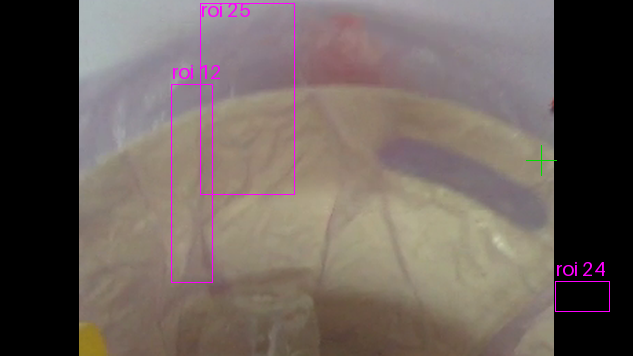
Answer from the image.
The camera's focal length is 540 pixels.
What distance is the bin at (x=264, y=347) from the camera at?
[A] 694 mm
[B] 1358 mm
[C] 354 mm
C
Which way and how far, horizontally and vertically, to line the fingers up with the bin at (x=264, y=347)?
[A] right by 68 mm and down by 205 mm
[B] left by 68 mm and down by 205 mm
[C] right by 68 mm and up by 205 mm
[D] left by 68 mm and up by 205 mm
B
